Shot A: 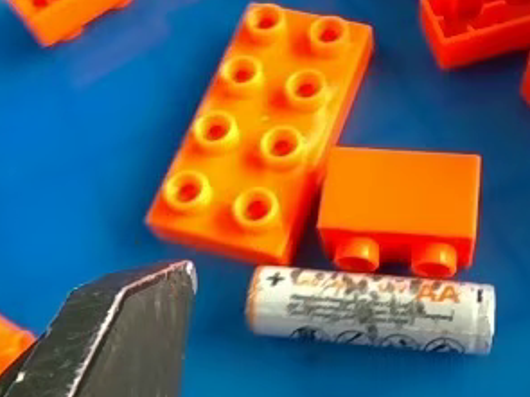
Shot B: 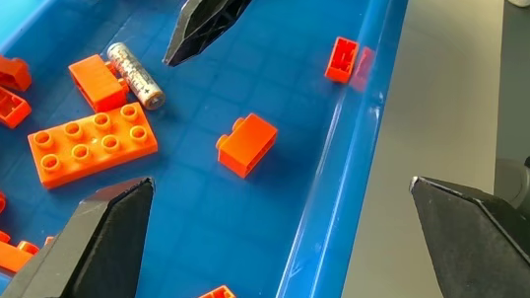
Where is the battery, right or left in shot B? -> Left.
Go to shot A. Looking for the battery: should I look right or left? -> Right.
